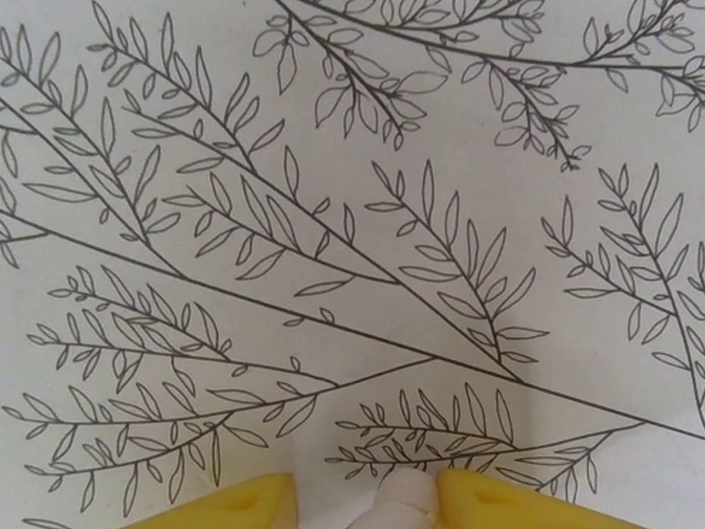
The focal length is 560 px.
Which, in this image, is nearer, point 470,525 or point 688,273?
point 470,525

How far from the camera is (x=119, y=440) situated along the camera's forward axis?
0.09 metres

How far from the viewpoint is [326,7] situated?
0.264 ft

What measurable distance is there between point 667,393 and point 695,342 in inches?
0.40

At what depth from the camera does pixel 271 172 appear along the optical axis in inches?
3.30

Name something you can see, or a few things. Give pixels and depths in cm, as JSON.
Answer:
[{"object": "counter", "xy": [355, 159], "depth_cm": 8.4}]

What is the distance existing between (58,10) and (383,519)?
0.09 m

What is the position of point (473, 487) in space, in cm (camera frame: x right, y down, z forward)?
(1.8, 3.3, 8.1)

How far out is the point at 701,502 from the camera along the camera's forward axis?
0.10 metres

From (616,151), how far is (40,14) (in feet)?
0.29

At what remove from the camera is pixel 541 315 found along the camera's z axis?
91mm

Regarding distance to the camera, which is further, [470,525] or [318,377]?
[318,377]

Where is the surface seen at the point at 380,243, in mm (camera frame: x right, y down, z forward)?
(4, -3, 87)

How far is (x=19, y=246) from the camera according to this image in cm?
8.3

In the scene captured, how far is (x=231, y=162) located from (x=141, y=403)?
0.04m

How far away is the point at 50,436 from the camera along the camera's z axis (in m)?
0.09

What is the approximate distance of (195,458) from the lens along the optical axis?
9.0 cm
